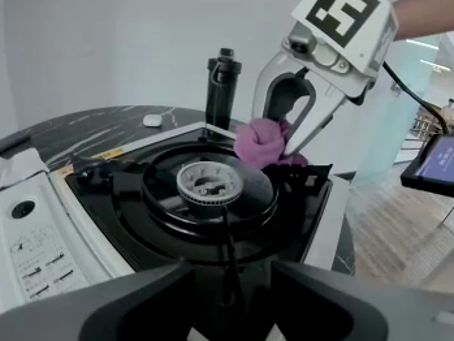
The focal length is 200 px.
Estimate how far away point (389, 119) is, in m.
1.74
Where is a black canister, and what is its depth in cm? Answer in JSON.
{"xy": [225, 69], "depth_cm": 44.6}
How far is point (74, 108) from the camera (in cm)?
75.0
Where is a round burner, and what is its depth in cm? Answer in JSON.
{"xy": [204, 182], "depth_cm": 20.2}
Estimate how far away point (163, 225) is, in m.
0.14
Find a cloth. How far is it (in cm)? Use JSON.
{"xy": [260, 141], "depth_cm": 19.9}
